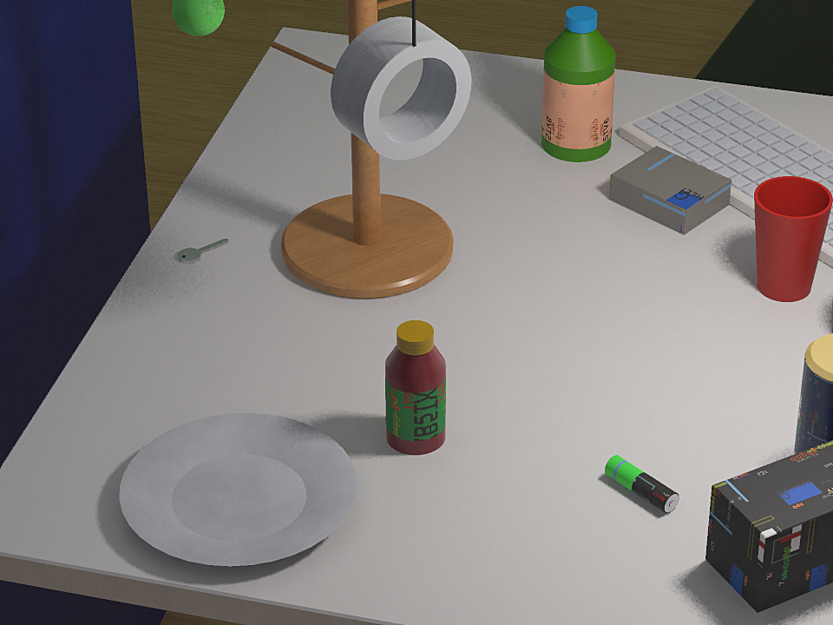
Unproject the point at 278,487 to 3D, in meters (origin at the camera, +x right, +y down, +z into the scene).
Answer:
(-0.110, 0.140, 1.893)

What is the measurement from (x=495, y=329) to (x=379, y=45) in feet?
1.031

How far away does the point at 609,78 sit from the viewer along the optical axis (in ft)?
7.408

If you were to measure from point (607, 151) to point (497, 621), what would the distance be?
0.677 meters

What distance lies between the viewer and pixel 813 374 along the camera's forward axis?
1828mm

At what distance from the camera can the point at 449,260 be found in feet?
7.053

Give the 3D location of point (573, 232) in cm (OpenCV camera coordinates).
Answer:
(14.6, -7.5, 219.7)

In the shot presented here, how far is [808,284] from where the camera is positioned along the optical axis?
2.100m

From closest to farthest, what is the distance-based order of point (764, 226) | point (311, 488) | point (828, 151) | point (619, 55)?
1. point (311, 488)
2. point (764, 226)
3. point (828, 151)
4. point (619, 55)

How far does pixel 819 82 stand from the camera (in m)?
3.186

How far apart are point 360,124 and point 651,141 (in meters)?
0.496

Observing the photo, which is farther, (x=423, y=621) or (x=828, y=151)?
(x=828, y=151)

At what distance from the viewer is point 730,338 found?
206.1cm

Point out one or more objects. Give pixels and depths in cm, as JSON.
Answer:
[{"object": "bottle", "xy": [416, 391], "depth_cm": 189.4}, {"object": "cup", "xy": [789, 235], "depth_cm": 205.3}]

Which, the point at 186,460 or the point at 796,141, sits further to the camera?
the point at 796,141

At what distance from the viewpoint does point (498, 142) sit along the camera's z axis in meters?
2.326

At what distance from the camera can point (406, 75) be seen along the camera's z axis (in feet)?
7.989

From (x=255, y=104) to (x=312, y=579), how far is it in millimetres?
716
